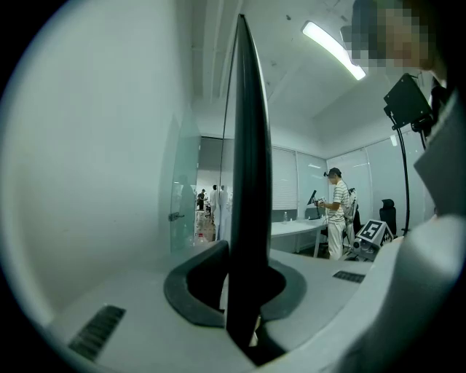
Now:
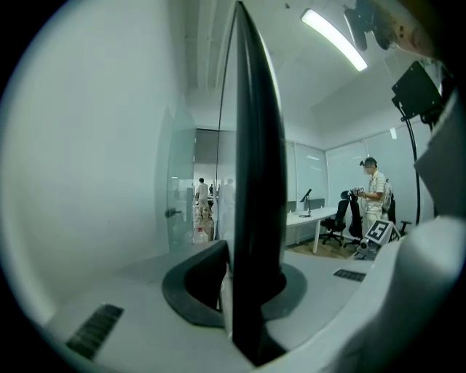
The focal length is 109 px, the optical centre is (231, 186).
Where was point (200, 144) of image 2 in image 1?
[204, 151]
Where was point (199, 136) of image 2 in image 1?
[203, 144]
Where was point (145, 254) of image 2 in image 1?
[148, 254]
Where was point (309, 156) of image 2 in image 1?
[311, 164]
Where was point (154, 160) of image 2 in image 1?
[161, 165]
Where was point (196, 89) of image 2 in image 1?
[202, 99]
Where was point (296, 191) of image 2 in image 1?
[297, 199]
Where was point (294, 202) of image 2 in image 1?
[295, 211]
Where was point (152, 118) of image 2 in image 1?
[161, 125]
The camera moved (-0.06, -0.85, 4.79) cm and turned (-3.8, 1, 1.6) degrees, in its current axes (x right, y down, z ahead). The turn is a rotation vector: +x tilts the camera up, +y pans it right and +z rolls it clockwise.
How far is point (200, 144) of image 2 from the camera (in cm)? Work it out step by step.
Same point in image 1: (204, 151)
Lens distortion: small
Corrected for the turn = (204, 151) rotated by (3.8, -1, -1.6) degrees = (200, 143)
Shift in y = 143 − 144 = -1 px, too small to triangulate
Depth by eye ≈ 184.1 cm
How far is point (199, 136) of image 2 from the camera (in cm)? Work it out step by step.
Same point in image 1: (203, 144)
Lens distortion: small
Corrected for the turn = (203, 144) rotated by (3.8, -1, -1.6) degrees = (199, 136)
Shift in x = 199 − 199 = 0 px, too small to triangulate
Depth by eye ≈ 183.5 cm
